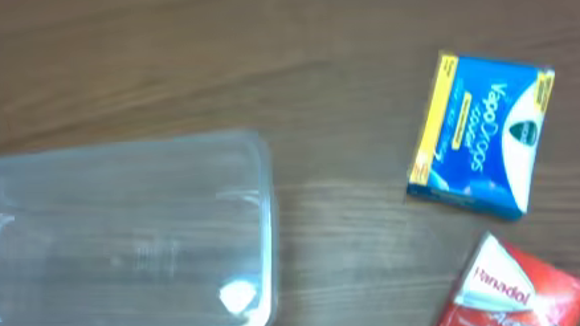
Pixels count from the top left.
Question: Looking at this picture, how long is the white-and-blue box in mm?
Answer: 114

